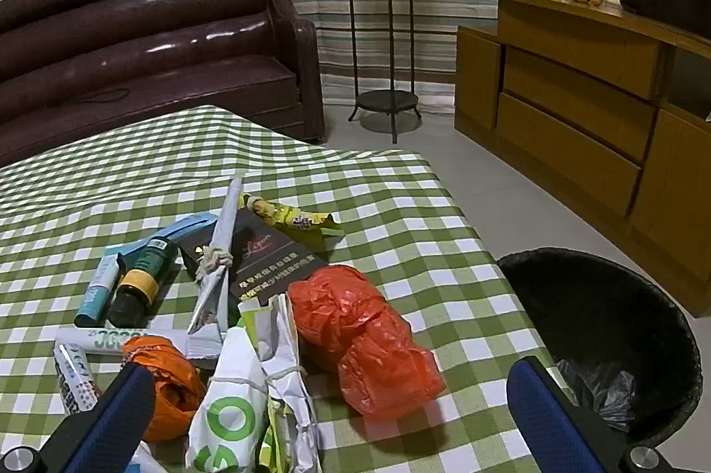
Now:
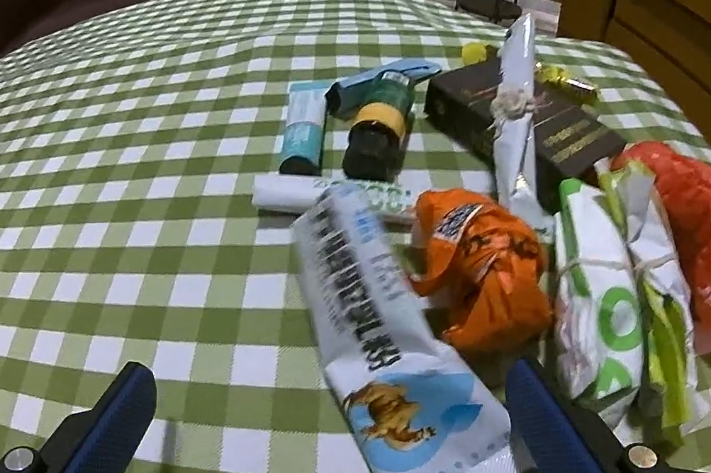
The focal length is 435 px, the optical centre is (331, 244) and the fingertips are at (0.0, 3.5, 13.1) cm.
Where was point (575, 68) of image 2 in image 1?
[342, 191]
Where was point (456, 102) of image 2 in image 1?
[192, 259]
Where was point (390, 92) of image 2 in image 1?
[147, 258]
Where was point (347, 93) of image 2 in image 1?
[127, 259]
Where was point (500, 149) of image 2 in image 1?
[200, 296]
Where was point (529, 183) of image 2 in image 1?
[218, 320]
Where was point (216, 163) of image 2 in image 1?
[48, 317]
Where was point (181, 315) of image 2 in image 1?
[18, 418]
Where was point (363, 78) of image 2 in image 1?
[138, 246]
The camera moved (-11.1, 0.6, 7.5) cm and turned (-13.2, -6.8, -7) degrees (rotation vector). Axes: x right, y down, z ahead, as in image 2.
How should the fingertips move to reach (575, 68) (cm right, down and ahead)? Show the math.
In image 1: (342, 191)
Lens distortion: too large to triangulate
Depth: about 25.1 cm
Right of the camera: about 17.1 cm
Down from the camera: about -12.4 cm
From the fingertips = (right, down, depth) - fingertips = (17.1, -12.4, 25.1) - (0.0, 3.5, 13.1) = (17.1, -15.9, 12.0) cm
Is that point where the fingertips would close? no
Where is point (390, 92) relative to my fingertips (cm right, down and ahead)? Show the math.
In image 1: (147, 258)
Lens distortion: too large to triangulate
Depth: about 18.3 cm
Right of the camera: about 2.6 cm
Down from the camera: about -6.8 cm
From the fingertips = (right, down, depth) - fingertips = (2.6, -6.8, 18.3) - (0.0, 3.5, 13.1) = (2.6, -10.3, 5.2) cm
Is that point where the fingertips would close? no
